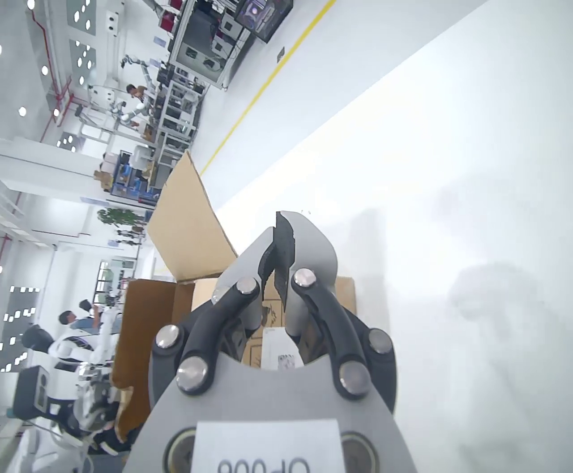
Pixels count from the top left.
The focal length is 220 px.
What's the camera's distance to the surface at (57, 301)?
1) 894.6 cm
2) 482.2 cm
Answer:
2)
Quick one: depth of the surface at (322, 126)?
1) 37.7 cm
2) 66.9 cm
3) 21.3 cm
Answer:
1)
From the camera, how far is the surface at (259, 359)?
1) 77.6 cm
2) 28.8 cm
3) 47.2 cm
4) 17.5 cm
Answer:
4)
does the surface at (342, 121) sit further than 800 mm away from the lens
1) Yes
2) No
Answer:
2)
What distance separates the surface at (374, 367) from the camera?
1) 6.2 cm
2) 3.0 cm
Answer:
1)
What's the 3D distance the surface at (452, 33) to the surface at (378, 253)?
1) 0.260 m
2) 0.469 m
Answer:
1)
